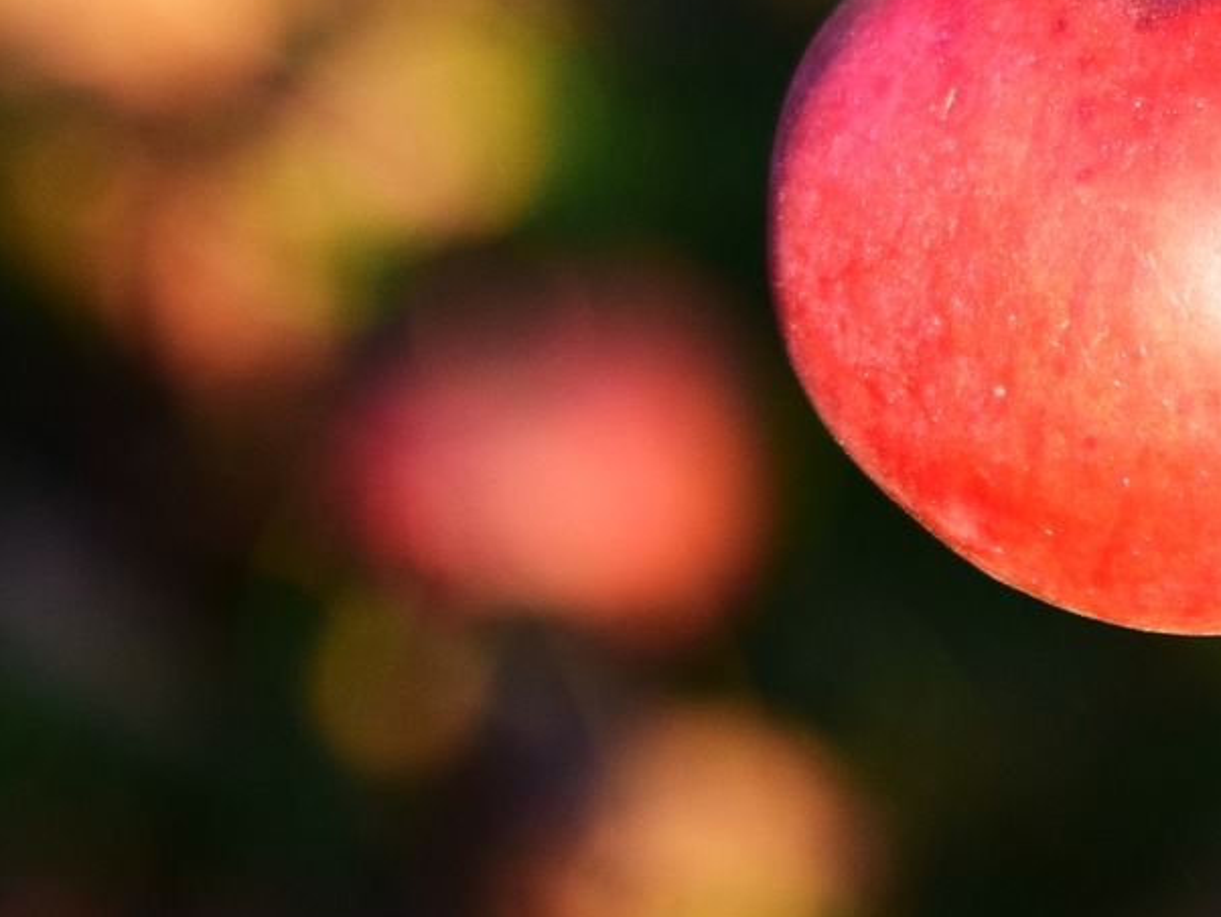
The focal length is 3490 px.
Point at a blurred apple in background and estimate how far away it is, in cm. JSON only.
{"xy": [562, 455], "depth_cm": 65.3}
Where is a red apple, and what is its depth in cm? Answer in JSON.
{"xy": [1191, 212], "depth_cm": 25.6}
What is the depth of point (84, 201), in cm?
70.7
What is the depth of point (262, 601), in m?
0.691
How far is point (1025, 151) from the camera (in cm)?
26.1
